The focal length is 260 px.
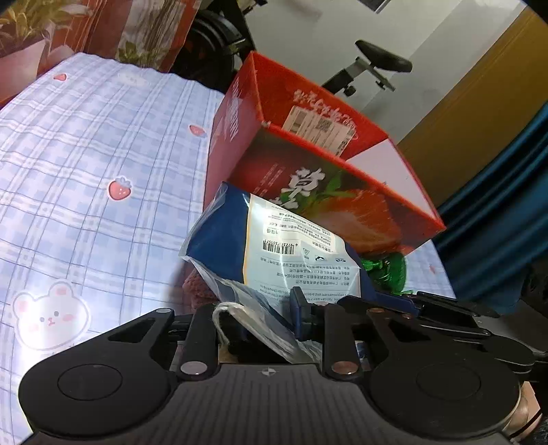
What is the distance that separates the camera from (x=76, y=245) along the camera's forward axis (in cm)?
17.1

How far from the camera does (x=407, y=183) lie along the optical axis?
1.238 ft

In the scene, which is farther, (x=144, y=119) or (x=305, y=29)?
(x=305, y=29)

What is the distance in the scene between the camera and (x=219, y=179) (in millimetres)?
236

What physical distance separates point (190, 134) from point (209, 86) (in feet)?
2.708

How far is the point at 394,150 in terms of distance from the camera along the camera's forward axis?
42.0cm

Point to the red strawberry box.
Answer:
[325, 147]

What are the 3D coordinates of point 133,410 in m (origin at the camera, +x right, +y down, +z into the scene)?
(-0.030, 0.040, 0.041)

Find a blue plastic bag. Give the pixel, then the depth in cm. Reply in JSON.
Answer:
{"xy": [219, 236], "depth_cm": 15.8}

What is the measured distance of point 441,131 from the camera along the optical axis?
0.657 m

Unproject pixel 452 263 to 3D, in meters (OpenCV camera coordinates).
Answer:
(0.664, 0.117, 0.752)

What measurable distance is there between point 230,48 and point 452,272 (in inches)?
46.58

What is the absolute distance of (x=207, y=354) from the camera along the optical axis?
0.216ft

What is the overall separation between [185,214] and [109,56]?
1.797ft

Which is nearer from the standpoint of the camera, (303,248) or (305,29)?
(303,248)

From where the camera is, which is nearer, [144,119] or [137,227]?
[137,227]

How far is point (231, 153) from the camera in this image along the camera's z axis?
0.219 metres

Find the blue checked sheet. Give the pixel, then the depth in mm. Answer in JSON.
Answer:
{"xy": [85, 154], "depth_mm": 217}

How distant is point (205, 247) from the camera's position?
150 mm

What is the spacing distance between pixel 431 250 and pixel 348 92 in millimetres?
718

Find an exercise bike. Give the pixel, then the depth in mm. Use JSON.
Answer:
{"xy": [380, 61], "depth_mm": 754}
